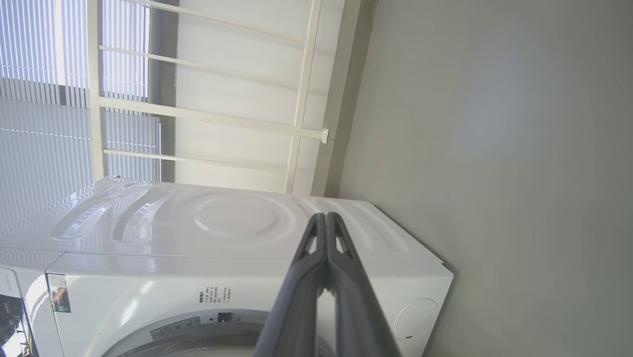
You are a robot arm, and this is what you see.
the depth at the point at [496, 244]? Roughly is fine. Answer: ~44 cm
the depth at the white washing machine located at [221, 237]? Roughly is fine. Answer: ~46 cm
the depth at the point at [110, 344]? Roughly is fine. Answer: ~35 cm
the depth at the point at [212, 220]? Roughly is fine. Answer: ~50 cm
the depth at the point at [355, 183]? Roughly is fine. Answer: ~103 cm
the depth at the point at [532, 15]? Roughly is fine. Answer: ~39 cm
